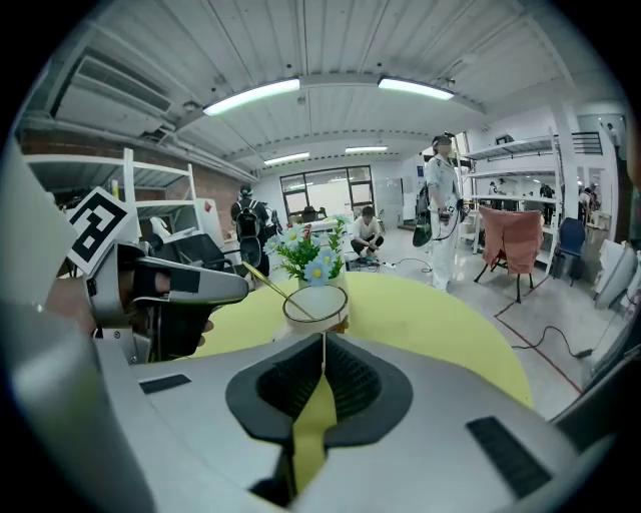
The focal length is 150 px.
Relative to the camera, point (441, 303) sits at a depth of 29 cm.
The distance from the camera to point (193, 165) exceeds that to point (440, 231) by 119 cm.
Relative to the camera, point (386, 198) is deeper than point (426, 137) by 177 cm.
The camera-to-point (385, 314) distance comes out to 29 cm.
